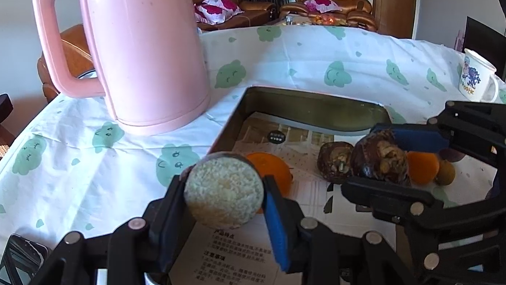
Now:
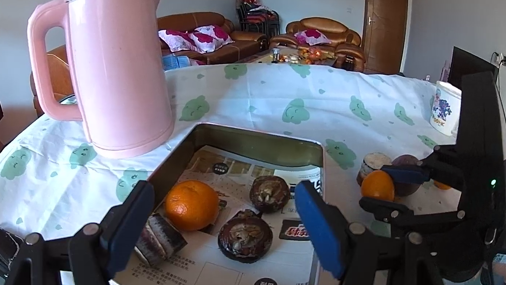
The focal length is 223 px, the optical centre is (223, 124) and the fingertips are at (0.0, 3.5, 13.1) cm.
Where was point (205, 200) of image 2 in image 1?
[278, 172]
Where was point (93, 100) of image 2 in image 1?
[118, 68]
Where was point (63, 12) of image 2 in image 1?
out of view
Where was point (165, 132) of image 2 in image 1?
[204, 101]
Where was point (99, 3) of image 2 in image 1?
out of view
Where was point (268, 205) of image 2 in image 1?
[342, 176]
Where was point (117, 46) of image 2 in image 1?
[145, 2]
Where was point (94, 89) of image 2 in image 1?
[119, 55]
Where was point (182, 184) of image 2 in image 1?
[250, 156]
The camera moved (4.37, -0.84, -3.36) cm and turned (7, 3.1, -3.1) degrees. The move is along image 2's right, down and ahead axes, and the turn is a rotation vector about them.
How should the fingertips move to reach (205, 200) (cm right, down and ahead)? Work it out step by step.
Same point in image 1: (278, 172)
Lens distortion: small
Without the rotation = (278, 172) rotated by (-7, -3.1, 3.1) degrees = (264, 203)
Shift in x = 264 - 205 = 59 px
Pixels from centre = 264 - 223 = 41 px
Depth = (focal length * move right - pixels from centre * move ahead) / shift = (223 * 4.37 - 41 * (-3.36)) / 59 = (974.51 - (-137.76)) / 59 = 1112.27 / 59 = 18.9 cm
Right of the camera ~ -1.5 cm
Down from the camera ~ 6.6 cm
From the fingertips = (right, down, depth) - fingertips = (-1.5, 6.6, 18.9) - (0.0, 3.5, 13.1) = (-1.5, 3.1, 5.8) cm
Is that point where the fingertips would close? no
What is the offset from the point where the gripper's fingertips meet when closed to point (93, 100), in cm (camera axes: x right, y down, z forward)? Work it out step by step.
Same point in image 1: (118, 68)
Lens distortion: too large to triangulate
Estimated depth ~ 24.6 cm
Right of the camera ~ -16.3 cm
Down from the camera ~ -3.0 cm
From the fingertips = (right, down, depth) - fingertips = (-16.3, -3.0, 24.6) - (0.0, 3.5, 13.1) = (-16.3, -6.5, 11.5) cm
Is that point where the fingertips would close? no
